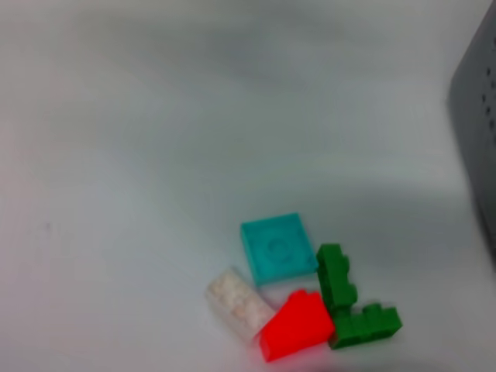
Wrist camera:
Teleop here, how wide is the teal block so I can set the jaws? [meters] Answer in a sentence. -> The breadth of the teal block is about 0.033 meters.
